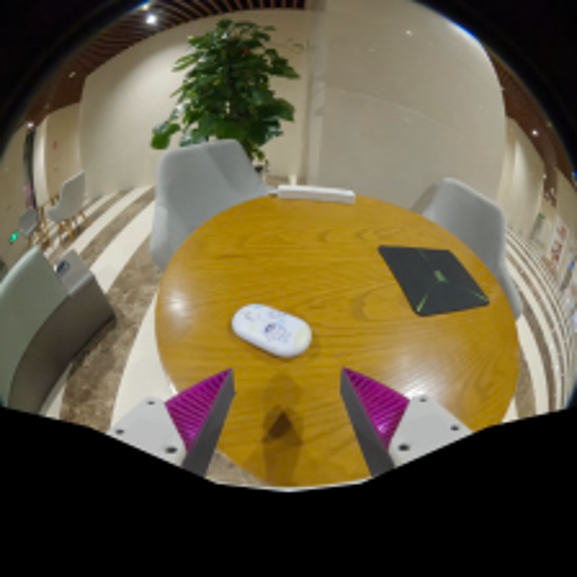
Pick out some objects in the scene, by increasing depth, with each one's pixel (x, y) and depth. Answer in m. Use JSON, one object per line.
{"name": "black mouse pad", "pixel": [434, 282], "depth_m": 0.390}
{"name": "gray chair", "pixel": [194, 184], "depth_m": 0.992}

